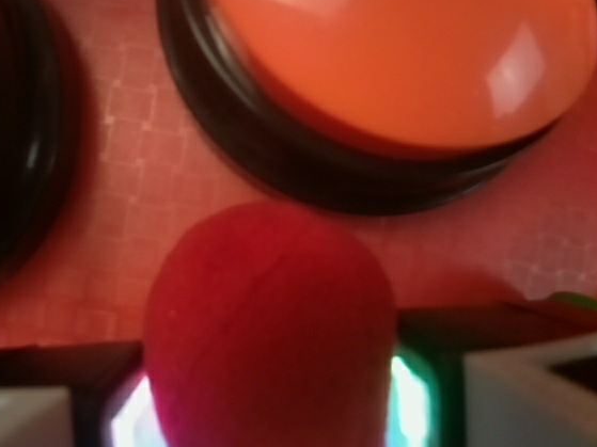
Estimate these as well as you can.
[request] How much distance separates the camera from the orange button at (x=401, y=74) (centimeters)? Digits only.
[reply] 4.8
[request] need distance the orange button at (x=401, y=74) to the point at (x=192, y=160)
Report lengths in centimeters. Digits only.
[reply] 4.7
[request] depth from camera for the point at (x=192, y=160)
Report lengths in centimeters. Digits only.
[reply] 7.6
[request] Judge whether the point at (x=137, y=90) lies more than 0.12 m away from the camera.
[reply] No
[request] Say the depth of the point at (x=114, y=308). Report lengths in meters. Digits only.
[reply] 0.073
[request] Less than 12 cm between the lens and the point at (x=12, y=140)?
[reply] Yes
